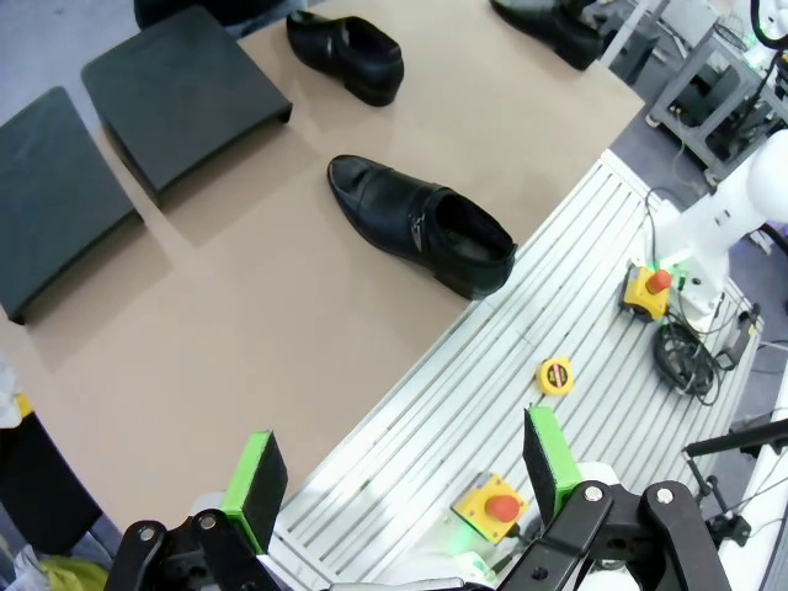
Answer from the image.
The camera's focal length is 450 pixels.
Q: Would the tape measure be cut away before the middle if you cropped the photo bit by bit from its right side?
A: yes
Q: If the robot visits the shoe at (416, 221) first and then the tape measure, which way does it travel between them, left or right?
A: right
